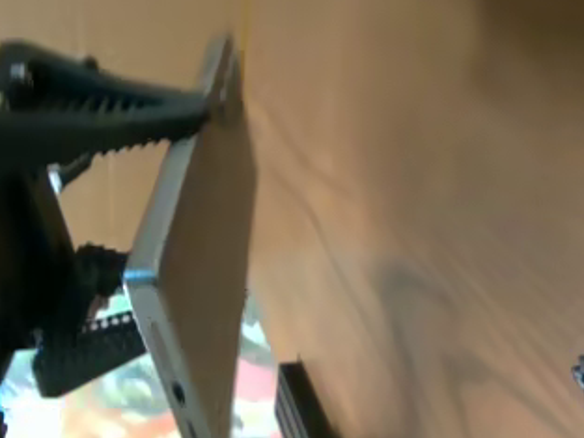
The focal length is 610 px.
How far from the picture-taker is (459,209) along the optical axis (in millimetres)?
312

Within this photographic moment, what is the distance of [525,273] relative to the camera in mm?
263

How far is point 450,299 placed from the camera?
0.324 meters

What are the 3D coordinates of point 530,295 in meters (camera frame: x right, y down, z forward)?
(0.099, 0.032, 0.260)

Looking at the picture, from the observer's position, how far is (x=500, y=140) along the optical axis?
274 millimetres

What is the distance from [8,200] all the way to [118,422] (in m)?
0.940

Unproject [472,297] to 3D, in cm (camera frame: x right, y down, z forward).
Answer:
(8.8, 3.8, 30.3)

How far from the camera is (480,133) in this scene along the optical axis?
28.9 centimetres

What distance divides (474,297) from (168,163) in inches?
7.34

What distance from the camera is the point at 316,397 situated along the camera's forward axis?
0.554 meters

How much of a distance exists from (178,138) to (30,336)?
0.334 feet

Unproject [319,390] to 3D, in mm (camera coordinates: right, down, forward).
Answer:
(24, 149, 542)

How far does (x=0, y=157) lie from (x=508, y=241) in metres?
0.210

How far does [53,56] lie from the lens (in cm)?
19.3

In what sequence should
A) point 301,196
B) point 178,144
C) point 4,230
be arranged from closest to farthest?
point 178,144 < point 4,230 < point 301,196

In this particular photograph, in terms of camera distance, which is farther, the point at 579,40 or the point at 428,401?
the point at 428,401

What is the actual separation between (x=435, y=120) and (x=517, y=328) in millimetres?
119

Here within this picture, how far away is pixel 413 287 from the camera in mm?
364

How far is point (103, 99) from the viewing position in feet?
0.628

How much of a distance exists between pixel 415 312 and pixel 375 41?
0.580 ft

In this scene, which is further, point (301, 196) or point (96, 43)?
point (96, 43)

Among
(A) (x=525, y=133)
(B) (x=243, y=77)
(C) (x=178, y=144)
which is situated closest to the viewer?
(C) (x=178, y=144)

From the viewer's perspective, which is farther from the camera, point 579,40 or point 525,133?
point 525,133
